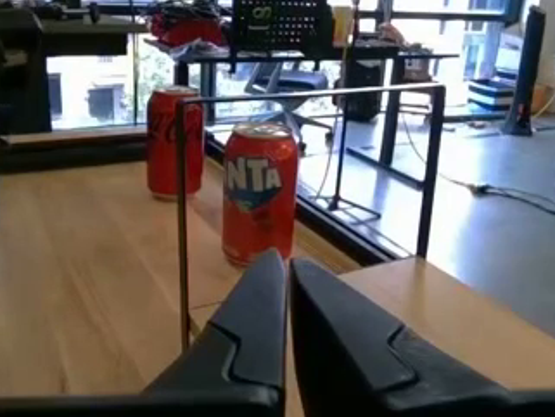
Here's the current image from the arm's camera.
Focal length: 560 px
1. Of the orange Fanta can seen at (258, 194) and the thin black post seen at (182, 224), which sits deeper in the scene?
the orange Fanta can
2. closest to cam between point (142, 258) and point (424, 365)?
point (424, 365)
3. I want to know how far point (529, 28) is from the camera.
4.52 m
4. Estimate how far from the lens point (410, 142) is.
4.01 m
